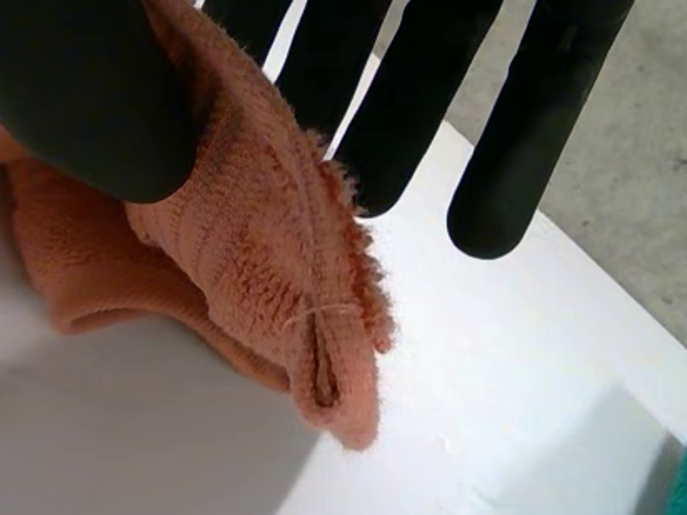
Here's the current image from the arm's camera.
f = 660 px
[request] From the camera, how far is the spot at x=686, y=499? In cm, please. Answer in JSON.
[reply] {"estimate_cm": 31.2}
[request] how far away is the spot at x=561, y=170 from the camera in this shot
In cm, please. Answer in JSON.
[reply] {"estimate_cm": 59.4}
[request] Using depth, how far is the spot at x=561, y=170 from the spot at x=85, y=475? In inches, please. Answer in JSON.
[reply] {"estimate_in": 20.0}
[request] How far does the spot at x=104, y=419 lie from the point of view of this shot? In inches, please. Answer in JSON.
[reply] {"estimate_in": 7.6}
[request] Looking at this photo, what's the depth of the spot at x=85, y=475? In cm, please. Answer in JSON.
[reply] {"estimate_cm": 18.1}
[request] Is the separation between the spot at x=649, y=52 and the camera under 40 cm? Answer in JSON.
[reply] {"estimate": false}
